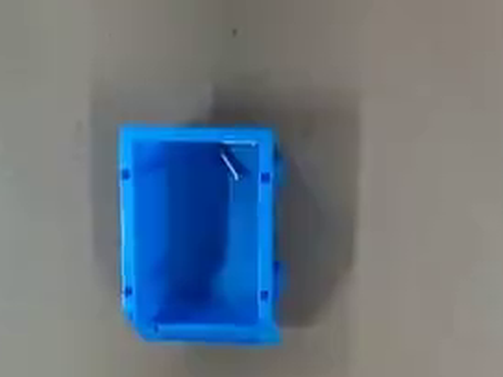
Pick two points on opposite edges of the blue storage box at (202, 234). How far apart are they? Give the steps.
True span ~ 11.4 cm
Edges: (121, 236), (275, 234)
Span in pixels = sqrt((275 - 121)**2 + (236 - 234)**2) = 154 px
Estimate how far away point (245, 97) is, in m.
0.590
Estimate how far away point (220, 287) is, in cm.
60.6
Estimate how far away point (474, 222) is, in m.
0.594
